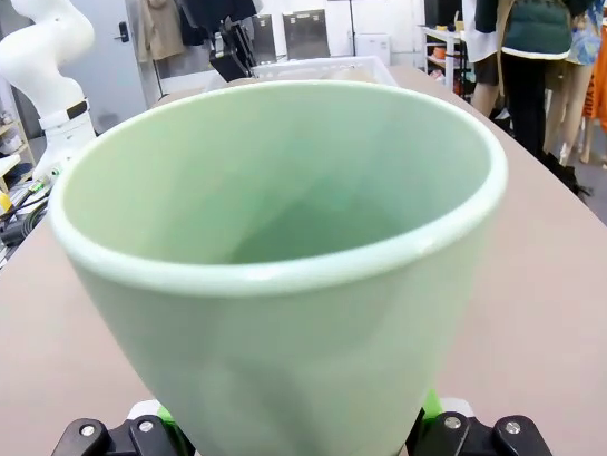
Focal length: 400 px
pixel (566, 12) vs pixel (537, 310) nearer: Pixel (537, 310)
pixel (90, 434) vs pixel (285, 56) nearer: Pixel (90, 434)
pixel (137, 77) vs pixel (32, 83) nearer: Pixel (32, 83)
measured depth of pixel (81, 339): 0.253 meters
